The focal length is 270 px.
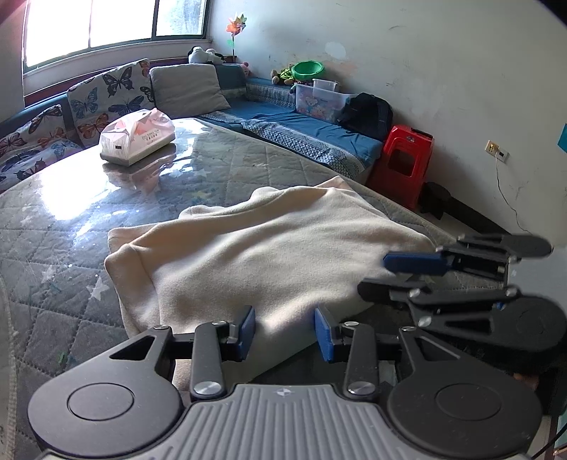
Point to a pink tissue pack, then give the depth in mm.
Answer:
(138, 138), 339 mm

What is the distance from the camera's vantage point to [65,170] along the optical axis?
12.77 inches

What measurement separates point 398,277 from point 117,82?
6.244 ft

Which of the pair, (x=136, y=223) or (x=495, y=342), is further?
(x=136, y=223)

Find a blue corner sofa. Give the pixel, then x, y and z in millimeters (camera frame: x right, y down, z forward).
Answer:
(284, 120), at (-8, -882, 1663)

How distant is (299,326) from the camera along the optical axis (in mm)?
155

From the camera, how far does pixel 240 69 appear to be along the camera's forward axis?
204.4cm

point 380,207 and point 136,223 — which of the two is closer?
point 136,223

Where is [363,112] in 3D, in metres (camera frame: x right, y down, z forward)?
(0.561, -0.976, 1.641)

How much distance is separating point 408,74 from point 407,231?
1.900m

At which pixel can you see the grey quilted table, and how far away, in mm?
(71, 212), 247 mm

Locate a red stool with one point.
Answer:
(404, 159)

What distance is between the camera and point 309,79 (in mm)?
1755

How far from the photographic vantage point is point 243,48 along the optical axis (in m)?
2.092

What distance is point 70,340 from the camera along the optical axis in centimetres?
14.0

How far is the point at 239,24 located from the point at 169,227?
2.571 meters

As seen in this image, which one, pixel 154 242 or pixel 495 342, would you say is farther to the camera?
pixel 154 242

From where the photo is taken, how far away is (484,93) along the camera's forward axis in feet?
3.816

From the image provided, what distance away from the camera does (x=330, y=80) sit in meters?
1.822

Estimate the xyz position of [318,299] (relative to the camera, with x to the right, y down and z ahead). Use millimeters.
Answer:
(21, 33, 167)

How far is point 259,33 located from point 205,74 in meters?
0.815

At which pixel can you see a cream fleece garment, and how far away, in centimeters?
(266, 248), 21.0 centimeters
